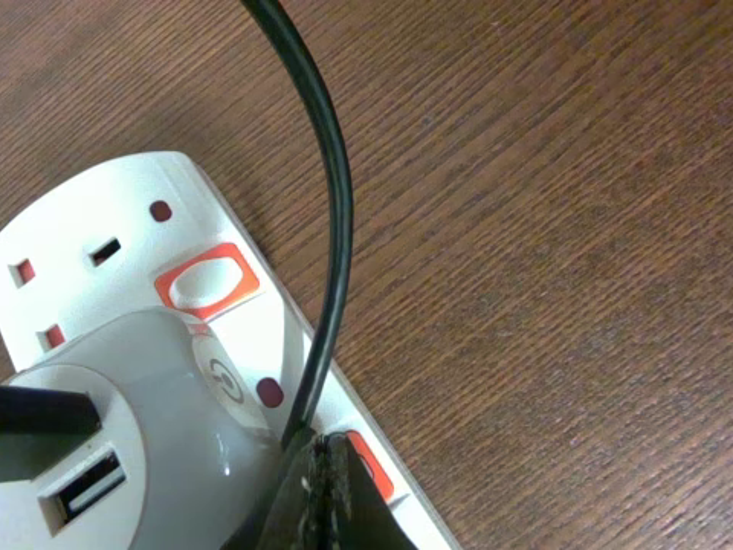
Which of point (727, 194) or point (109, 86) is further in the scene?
point (109, 86)

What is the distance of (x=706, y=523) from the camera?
0.370 ft

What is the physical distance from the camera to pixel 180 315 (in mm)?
91

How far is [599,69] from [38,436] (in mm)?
161

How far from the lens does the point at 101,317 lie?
0.379 feet

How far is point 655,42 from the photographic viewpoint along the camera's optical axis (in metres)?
0.147

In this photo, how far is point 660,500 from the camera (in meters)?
0.115

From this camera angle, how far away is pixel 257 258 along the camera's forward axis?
122 mm

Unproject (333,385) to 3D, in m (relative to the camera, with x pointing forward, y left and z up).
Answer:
(0.113, 0.008, -0.025)

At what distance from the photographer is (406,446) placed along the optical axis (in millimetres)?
125

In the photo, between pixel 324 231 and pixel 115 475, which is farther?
pixel 324 231

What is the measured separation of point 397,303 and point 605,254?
5.4cm

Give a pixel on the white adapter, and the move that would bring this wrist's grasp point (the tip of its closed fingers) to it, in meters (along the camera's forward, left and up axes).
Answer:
(129,443), offset (-0.020, 0.028, 0.008)

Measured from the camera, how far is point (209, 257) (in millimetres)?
119

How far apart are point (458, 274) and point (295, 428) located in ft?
0.204

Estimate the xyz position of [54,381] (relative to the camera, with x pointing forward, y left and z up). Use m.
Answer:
(0.077, 0.052, -0.018)

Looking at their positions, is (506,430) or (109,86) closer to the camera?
(506,430)

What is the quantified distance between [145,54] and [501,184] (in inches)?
5.35

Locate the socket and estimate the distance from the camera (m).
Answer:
[100, 243], 0.123 m

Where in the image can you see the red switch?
(376, 468)
